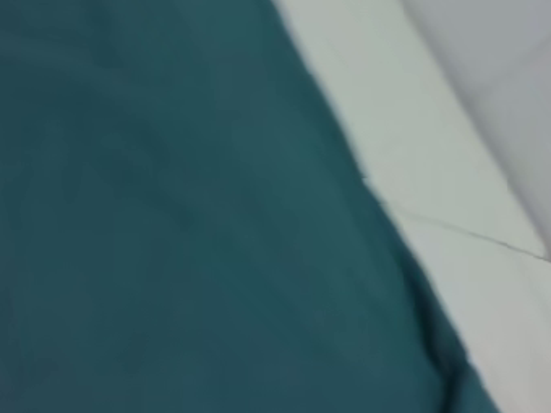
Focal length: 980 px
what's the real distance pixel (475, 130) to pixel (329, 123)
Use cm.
35.0 centimetres

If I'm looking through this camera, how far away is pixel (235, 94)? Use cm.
61.3 centimetres

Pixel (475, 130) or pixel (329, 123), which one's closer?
Pixel (329, 123)

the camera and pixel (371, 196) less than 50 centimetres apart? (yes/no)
No

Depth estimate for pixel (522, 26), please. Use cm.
100.0 centimetres

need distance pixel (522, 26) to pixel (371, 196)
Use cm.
41.7 centimetres

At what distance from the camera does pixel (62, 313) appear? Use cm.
38.1 centimetres

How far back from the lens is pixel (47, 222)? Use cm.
40.7 centimetres

